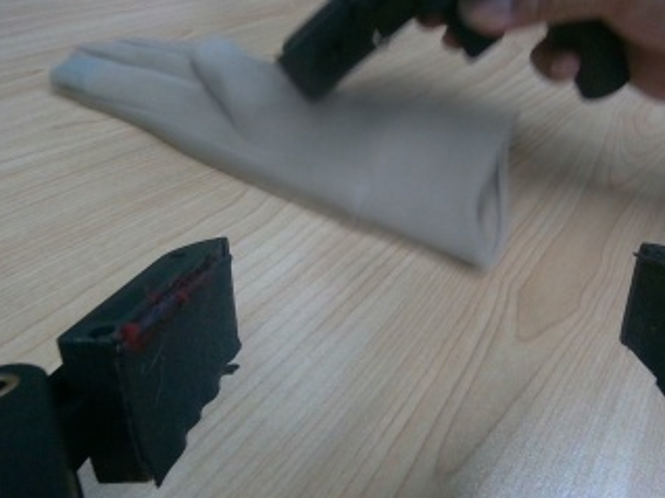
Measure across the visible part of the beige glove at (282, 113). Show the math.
Real size ≈ 23.6 cm
Edges: (95, 44), (507, 197)
Size in pixels = √((507 − 95)² + (197 − 44)²) = 439 px
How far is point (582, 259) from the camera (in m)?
0.200
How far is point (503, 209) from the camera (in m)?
0.217
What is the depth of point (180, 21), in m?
0.318
